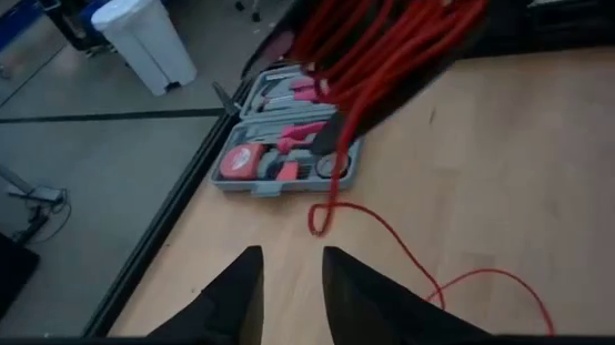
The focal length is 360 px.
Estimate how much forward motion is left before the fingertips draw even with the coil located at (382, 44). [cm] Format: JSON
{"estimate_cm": 0.7}
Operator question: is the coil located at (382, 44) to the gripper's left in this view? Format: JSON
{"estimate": false}
